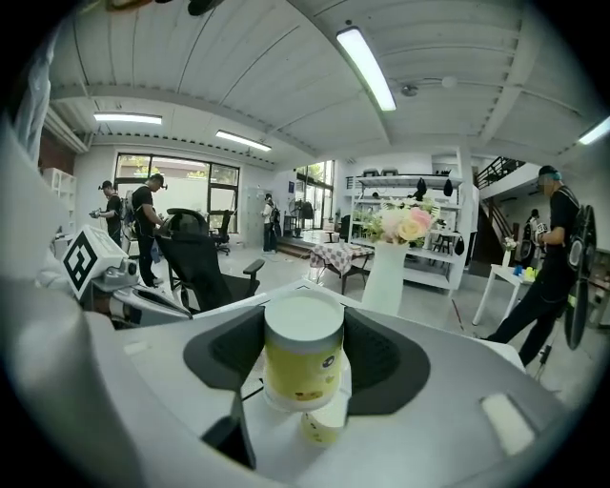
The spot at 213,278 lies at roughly 0.710 m from the camera.
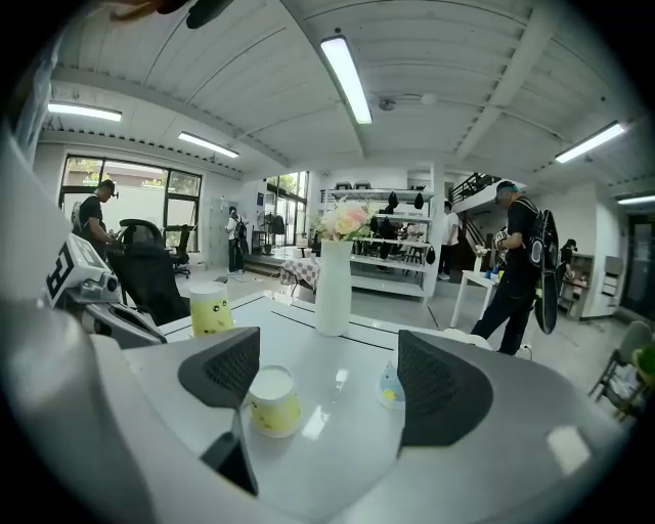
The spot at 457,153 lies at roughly 2.144 m from the camera.
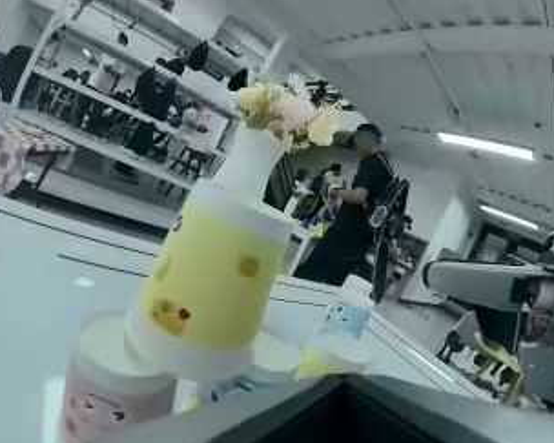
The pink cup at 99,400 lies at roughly 0.107 m from the camera.
